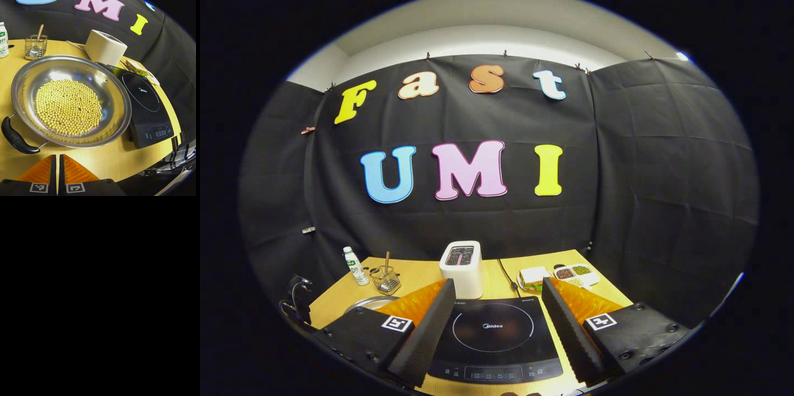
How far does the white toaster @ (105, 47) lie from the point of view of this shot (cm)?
40.9 cm
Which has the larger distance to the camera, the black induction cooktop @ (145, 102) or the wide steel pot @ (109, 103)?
the black induction cooktop
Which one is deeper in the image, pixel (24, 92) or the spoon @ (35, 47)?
the spoon @ (35, 47)
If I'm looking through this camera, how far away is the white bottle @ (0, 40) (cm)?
22.5 cm
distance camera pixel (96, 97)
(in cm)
30.6 cm
